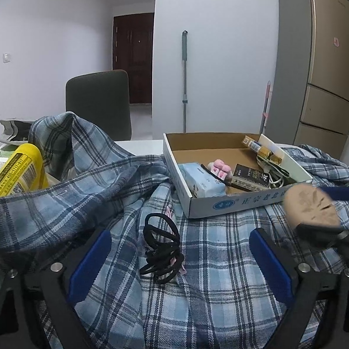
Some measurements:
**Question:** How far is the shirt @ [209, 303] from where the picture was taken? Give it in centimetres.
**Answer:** 14.0 centimetres

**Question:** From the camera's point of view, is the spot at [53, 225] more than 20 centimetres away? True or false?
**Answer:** false

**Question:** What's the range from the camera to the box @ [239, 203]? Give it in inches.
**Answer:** 9.2 inches

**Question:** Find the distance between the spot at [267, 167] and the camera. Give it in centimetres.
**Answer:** 31.5 centimetres

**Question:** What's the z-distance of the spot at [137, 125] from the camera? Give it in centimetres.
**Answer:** 282.9 centimetres

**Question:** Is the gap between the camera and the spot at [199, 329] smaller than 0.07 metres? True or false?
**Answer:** false

